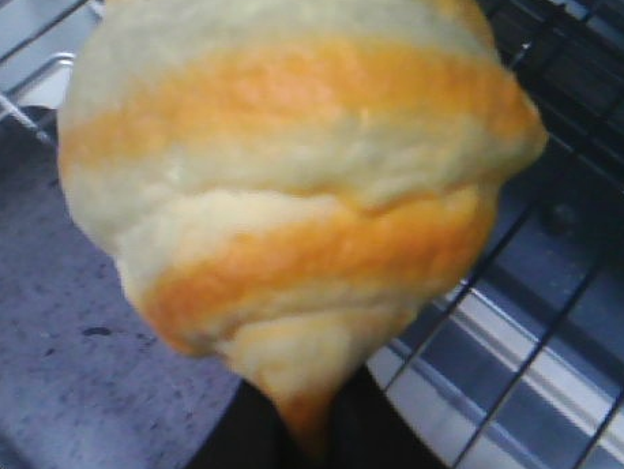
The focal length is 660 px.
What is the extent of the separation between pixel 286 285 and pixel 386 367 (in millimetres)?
118

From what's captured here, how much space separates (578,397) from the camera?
20.9 cm

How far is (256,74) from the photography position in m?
0.100

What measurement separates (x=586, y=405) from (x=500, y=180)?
0.392 ft

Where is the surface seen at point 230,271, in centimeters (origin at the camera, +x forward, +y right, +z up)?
(9.8, -1.2, -0.5)

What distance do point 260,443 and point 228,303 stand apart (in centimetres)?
2.3

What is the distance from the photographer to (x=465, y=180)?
10.8 cm

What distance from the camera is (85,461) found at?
0.215 m

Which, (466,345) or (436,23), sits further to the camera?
(466,345)

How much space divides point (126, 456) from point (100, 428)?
0.48 inches

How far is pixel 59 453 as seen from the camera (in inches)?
8.43

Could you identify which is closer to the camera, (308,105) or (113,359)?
(308,105)

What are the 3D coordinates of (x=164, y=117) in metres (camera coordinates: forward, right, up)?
(0.102, -0.023, 0.018)

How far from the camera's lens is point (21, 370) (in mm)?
223

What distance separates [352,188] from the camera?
0.102 metres

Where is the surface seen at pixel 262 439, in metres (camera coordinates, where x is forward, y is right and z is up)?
(0.085, -0.006, -0.026)

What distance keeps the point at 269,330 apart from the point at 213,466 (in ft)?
0.086

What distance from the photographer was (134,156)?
0.343ft

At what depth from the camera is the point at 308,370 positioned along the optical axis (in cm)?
9.8

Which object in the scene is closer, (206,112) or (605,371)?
(206,112)
